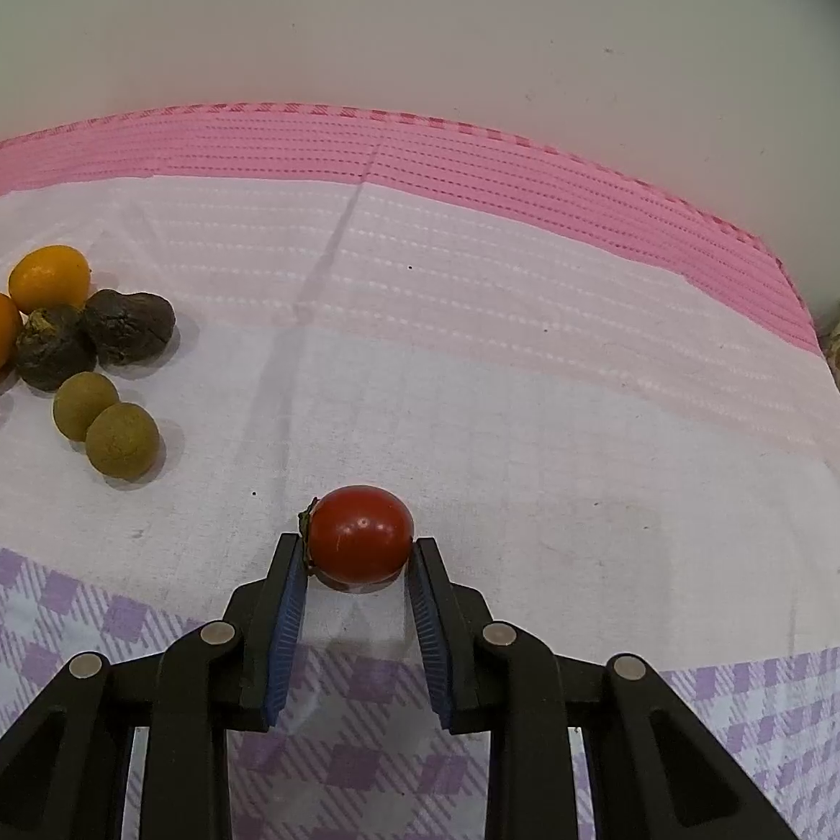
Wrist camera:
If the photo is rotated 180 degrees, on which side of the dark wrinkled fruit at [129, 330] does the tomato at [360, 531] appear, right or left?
left
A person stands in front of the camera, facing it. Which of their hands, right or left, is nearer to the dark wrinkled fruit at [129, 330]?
right
